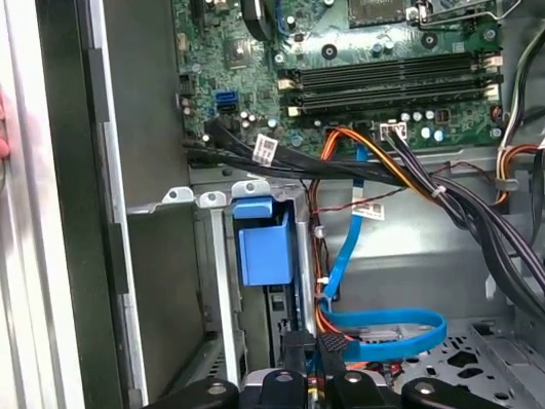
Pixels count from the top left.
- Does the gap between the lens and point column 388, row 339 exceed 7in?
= Yes
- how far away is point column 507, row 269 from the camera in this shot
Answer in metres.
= 0.209
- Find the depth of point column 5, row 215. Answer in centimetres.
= 38.0
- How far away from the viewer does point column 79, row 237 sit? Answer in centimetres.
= 17.9
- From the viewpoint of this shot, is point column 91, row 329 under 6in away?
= No
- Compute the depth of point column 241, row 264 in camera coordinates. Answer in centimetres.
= 19.0
